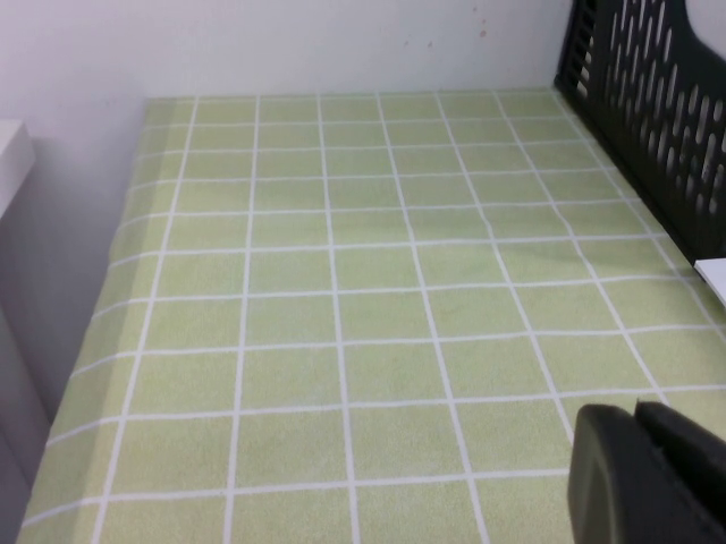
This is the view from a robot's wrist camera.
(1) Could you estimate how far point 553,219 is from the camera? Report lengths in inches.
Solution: 17.2
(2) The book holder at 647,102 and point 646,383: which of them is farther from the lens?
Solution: book holder at 647,102
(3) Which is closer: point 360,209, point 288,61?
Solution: point 360,209
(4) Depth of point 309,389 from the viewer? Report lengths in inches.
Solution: 12.6
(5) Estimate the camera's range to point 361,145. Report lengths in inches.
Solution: 20.0
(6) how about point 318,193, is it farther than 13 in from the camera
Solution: Yes
